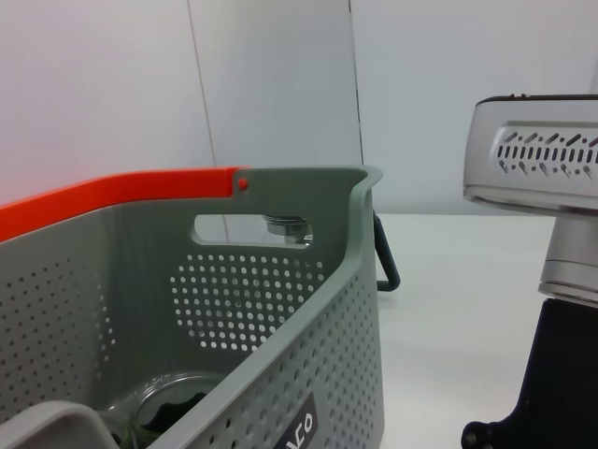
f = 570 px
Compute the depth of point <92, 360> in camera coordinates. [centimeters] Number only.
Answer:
46.7
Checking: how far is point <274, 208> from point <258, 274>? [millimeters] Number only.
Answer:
59
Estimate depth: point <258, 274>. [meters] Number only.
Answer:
0.459
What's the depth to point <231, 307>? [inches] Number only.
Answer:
18.9
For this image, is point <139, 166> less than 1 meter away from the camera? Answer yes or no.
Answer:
Yes.
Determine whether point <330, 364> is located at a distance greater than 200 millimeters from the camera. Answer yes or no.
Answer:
Yes.
